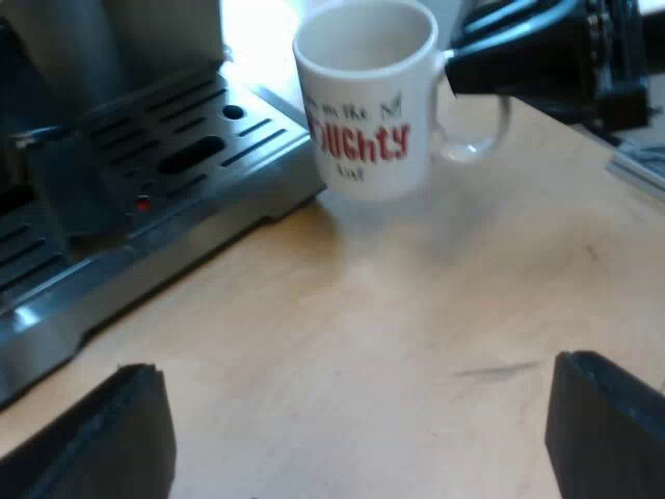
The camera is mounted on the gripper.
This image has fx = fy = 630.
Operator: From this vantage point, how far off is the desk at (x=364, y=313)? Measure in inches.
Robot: Depth: 17.4 in.
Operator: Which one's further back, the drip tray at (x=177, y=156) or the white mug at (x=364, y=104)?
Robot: The drip tray, it's more distant.
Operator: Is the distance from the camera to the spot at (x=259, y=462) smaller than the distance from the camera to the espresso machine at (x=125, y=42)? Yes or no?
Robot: Yes
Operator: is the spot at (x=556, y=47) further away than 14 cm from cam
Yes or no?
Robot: Yes
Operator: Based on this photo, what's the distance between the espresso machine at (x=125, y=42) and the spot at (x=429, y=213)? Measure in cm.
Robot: Somewhere around 26.3 cm.
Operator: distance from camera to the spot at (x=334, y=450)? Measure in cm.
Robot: Depth: 37.2 cm.
